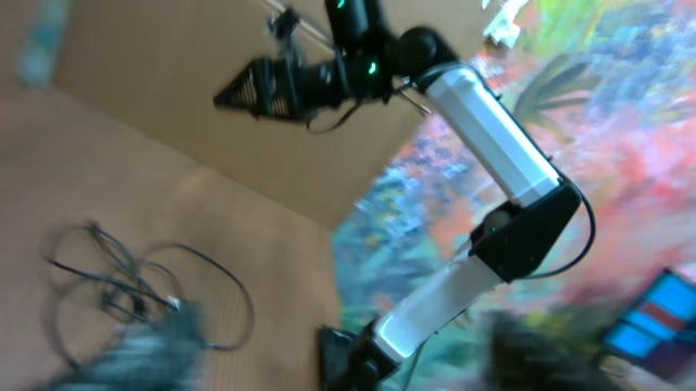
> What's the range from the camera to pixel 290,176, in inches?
Approx. 38.5 inches.
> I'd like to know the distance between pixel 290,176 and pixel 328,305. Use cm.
Approx. 37.2 centimetres.
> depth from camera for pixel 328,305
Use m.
Approx. 0.788 metres.
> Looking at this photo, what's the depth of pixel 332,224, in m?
Approx. 1.072 metres.
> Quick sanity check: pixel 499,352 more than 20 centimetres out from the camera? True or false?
False.
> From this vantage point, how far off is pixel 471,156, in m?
Approx. 1.024 metres.
